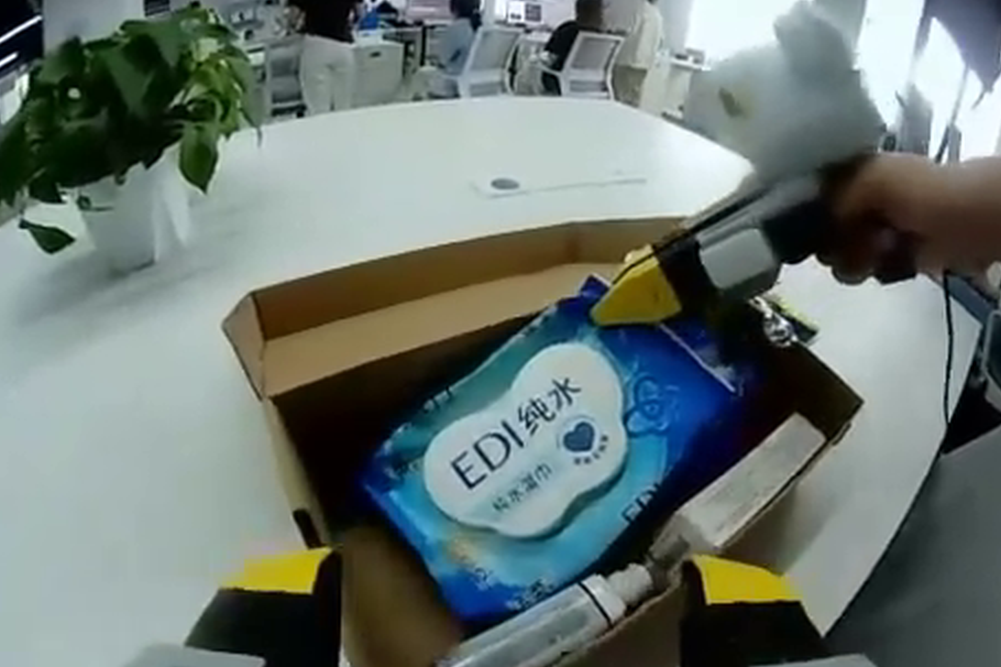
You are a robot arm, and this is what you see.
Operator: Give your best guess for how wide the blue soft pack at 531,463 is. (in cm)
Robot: 10.8 centimetres wide.
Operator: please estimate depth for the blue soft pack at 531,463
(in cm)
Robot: About 21.2 centimetres.
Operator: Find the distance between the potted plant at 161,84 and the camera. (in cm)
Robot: 30.1 centimetres or so.
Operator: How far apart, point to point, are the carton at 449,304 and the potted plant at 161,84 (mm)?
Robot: I get 376 millimetres.
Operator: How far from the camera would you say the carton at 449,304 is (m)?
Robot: Close to 0.351 metres.
